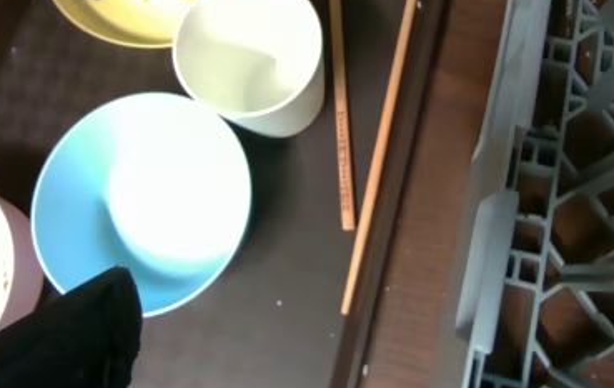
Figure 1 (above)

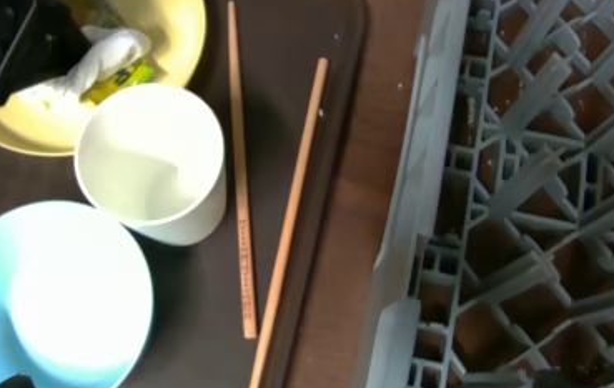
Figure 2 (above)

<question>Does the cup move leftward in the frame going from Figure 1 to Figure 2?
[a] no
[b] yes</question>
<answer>b</answer>
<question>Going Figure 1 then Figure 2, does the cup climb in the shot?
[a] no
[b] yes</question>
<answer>a</answer>
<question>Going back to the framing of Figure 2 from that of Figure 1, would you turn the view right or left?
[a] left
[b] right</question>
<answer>b</answer>
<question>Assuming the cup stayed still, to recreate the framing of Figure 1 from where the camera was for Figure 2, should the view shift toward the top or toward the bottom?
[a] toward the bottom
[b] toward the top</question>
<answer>a</answer>
